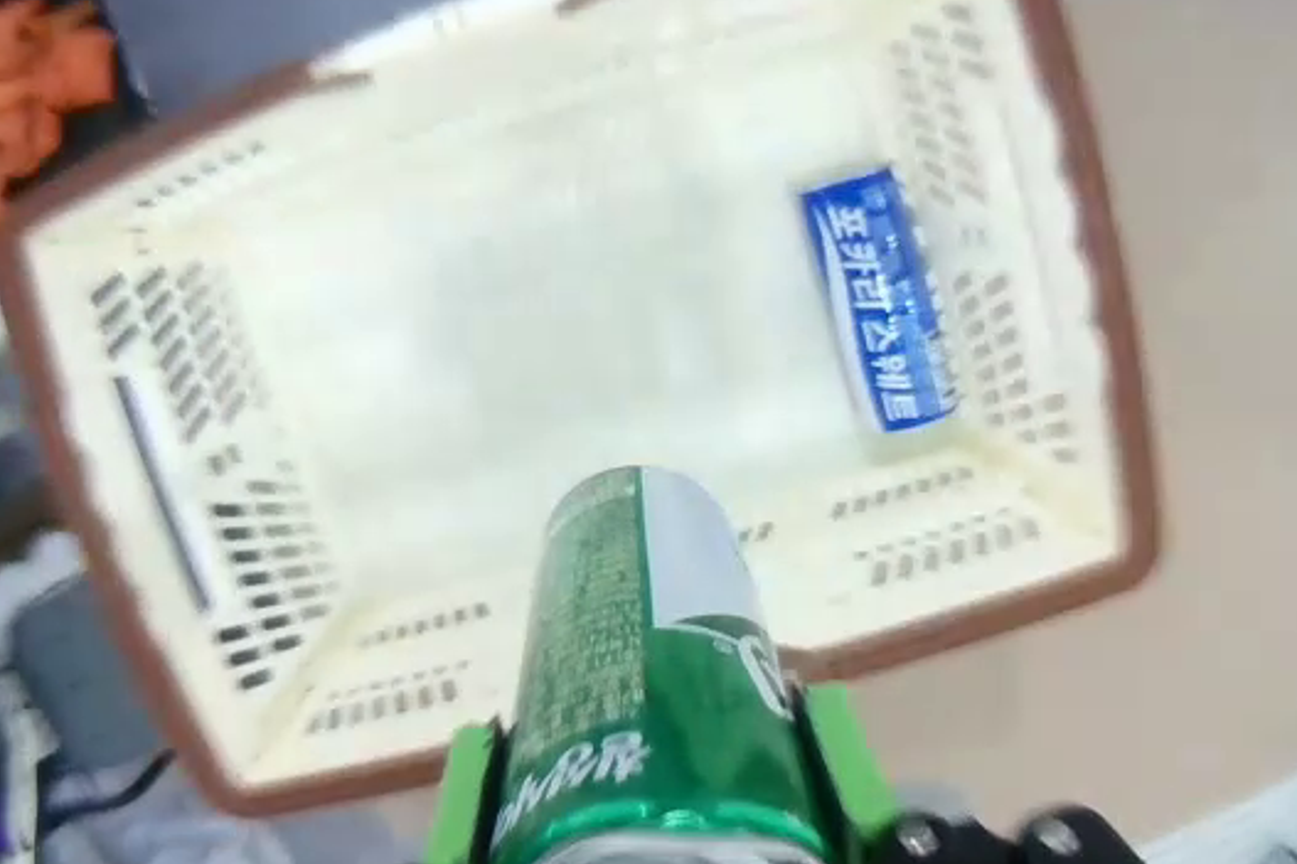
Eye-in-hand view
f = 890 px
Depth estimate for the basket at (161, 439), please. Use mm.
349 millimeters
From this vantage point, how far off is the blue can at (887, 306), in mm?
417 millimeters
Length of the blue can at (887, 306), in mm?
129 millimeters
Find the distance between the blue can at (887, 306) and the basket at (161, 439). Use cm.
34.1 centimeters
